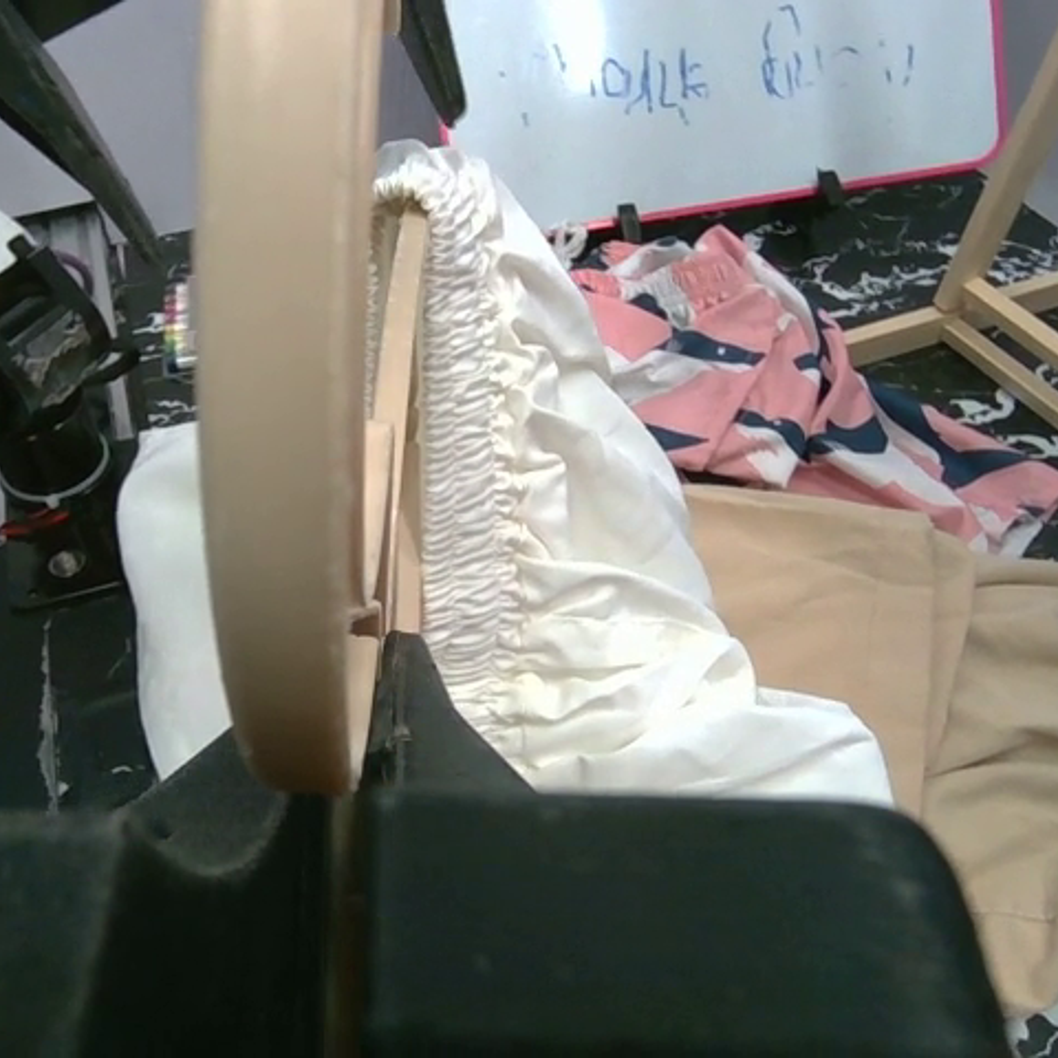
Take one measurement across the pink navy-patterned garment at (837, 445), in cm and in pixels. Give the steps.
True size ≈ 27.5 cm
Opposite edges: (592, 269), (982, 550)
Size in the image = √((982 - 592)² + (550 - 269)²) = 481 px
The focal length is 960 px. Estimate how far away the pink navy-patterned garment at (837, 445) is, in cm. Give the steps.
Distance = focal length × true size / size in the image = 960 × 27.5 / 481 = 54.9 cm
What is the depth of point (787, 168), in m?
0.709
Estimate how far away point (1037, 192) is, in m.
0.773
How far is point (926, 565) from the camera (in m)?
0.444
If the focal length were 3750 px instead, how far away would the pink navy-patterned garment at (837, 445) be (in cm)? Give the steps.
Distance = focal length × true size / size in the image = 3750 × 27.5 / 481 = 214.4 cm
